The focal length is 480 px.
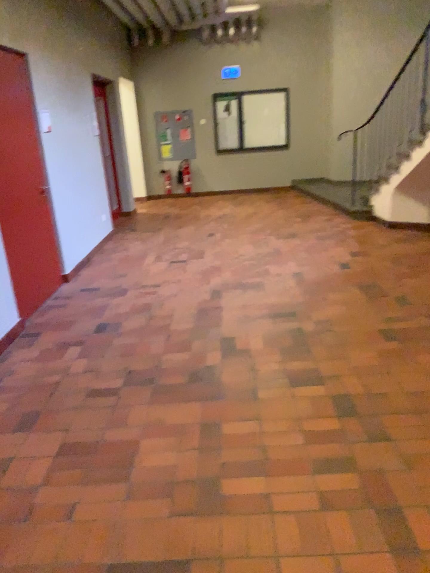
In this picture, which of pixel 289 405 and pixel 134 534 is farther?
pixel 289 405

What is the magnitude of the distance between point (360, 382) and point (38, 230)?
311 cm

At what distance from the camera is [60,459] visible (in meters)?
2.28

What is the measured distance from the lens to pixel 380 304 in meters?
3.87

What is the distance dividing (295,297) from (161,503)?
8.08 feet

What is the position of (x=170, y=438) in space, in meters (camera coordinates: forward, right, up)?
(2.38, -0.22, -0.79)

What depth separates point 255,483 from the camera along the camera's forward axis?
2.05 metres

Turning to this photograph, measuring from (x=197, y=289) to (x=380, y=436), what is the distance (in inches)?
98.4

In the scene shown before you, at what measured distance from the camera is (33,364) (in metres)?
3.23

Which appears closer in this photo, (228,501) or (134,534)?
(134,534)

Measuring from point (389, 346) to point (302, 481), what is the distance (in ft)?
4.73

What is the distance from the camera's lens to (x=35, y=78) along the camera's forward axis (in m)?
4.71

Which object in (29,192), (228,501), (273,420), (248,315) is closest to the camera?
(228,501)

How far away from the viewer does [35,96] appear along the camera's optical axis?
472cm

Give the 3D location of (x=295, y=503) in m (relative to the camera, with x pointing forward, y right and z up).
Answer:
(1.93, 0.33, -0.91)

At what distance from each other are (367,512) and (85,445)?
1.34 metres

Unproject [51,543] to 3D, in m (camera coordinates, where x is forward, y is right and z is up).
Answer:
(1.81, -0.62, -1.01)

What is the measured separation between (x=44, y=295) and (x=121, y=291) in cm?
69

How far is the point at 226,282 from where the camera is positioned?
182 inches

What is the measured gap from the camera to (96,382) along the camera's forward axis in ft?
9.69

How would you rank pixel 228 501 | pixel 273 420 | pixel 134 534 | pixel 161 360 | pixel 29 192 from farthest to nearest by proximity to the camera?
pixel 29 192 > pixel 161 360 > pixel 273 420 > pixel 228 501 > pixel 134 534

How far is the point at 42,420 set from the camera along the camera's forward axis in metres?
2.59

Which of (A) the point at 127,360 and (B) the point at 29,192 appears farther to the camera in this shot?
(B) the point at 29,192
